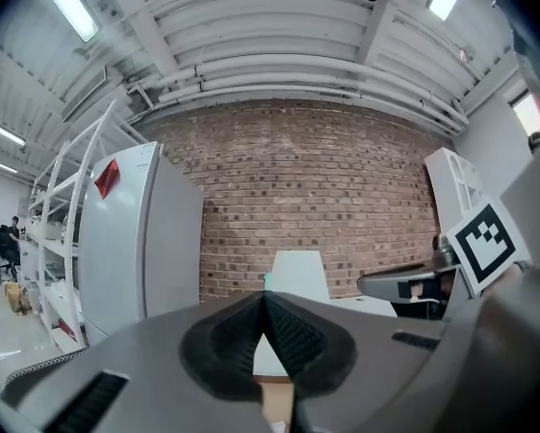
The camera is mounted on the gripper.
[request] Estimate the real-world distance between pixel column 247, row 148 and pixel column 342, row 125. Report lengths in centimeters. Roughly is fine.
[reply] around 92 cm
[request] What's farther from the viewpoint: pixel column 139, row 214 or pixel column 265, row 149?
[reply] pixel column 265, row 149
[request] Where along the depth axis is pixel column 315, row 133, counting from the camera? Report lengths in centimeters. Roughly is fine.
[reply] around 117 cm
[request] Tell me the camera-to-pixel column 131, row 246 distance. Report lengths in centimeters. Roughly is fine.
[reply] around 39 cm
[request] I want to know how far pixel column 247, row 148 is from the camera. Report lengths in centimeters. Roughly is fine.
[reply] around 114 cm
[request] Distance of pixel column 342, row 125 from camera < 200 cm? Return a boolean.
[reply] true
